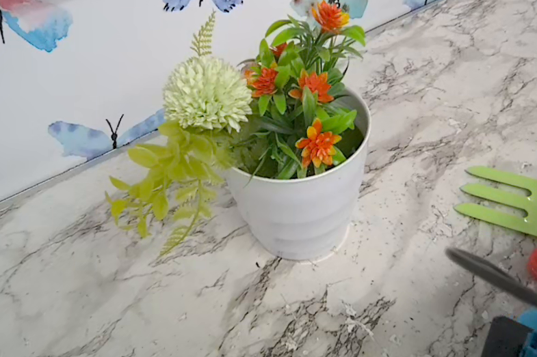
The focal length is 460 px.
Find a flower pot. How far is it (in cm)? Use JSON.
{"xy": [296, 214], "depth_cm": 35.2}
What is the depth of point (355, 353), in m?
0.349
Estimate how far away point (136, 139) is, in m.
0.542
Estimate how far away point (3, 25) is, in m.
0.440
